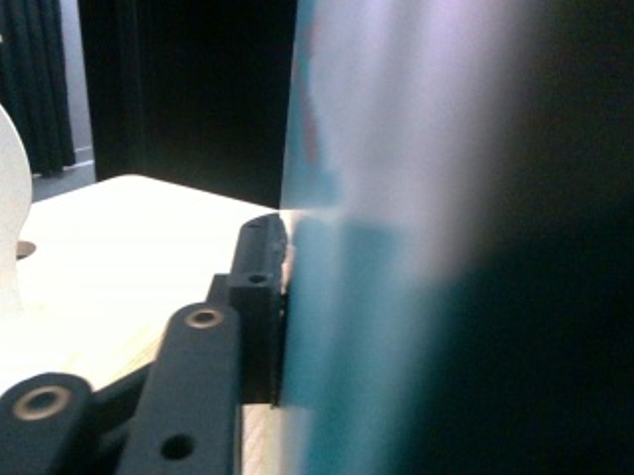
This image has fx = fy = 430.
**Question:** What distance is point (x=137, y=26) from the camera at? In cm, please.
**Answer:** Approximately 117 centimetres.

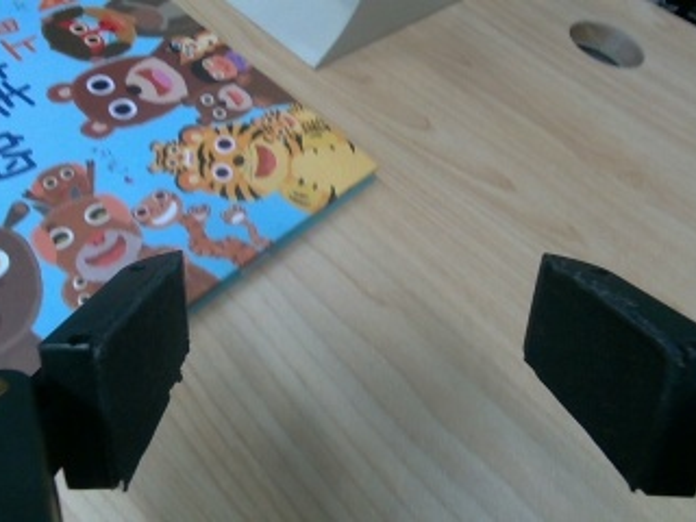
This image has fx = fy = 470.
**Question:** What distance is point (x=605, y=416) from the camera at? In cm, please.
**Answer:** Approximately 8 centimetres.

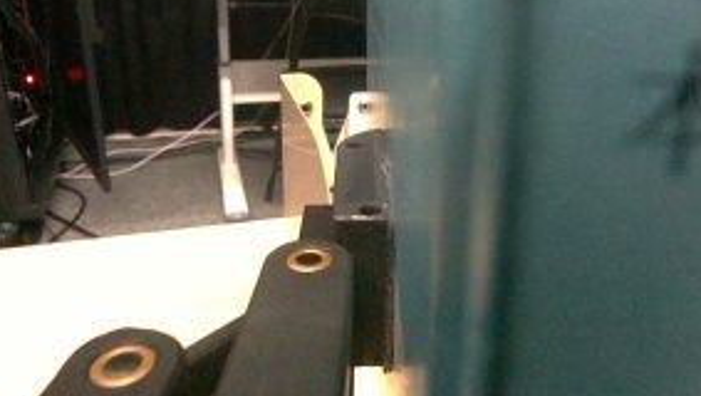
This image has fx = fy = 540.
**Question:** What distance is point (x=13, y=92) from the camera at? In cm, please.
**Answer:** Approximately 151 centimetres.

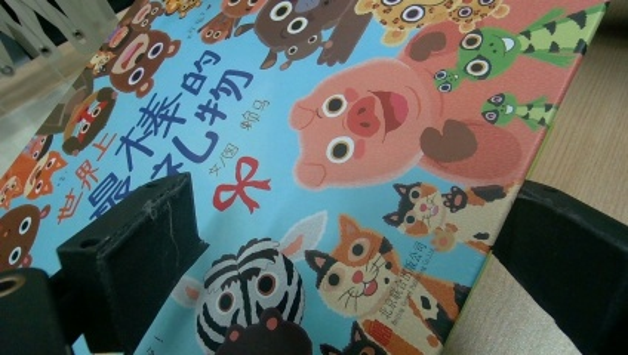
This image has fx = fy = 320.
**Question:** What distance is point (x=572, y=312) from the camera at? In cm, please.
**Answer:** Approximately 7 centimetres.

